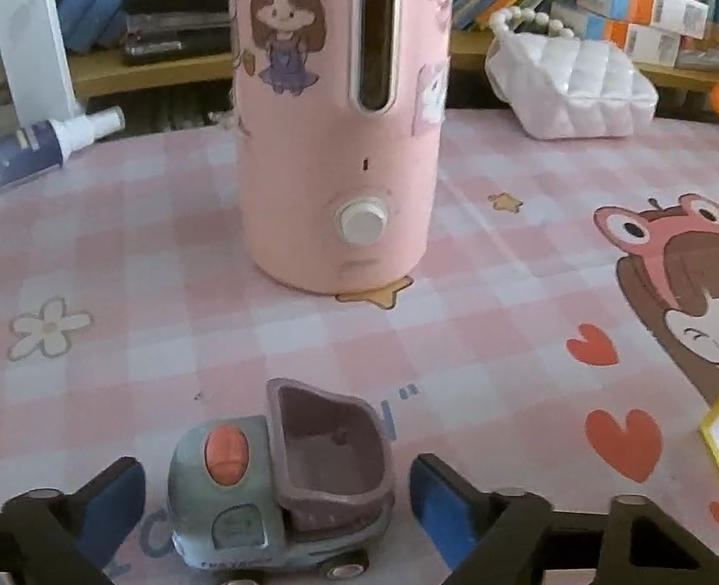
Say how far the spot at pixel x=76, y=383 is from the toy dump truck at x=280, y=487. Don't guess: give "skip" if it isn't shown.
~11.6 cm.

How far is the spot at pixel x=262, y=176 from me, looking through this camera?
~21.1 cm.

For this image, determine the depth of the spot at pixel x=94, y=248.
~25.1 cm.

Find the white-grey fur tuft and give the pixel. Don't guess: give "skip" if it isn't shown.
skip

